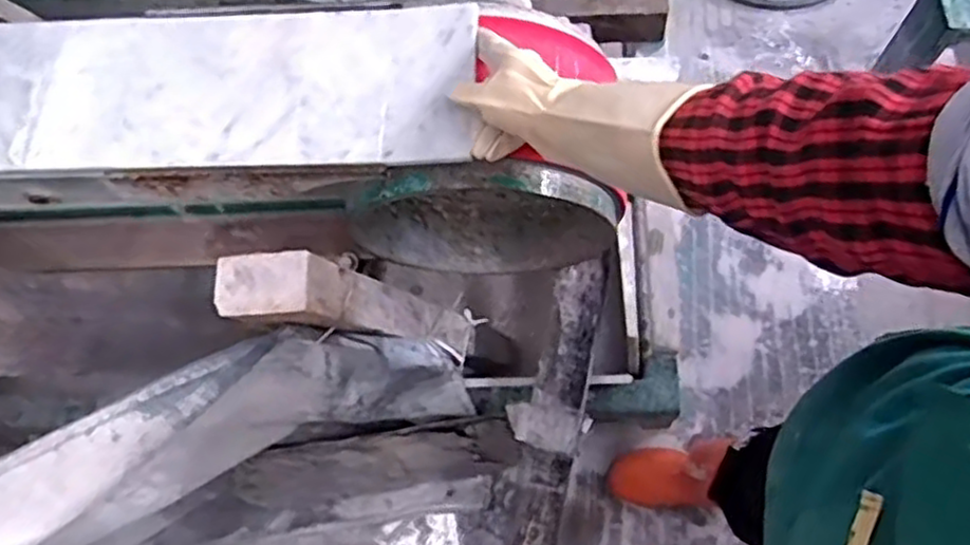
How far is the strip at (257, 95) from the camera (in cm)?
64.1
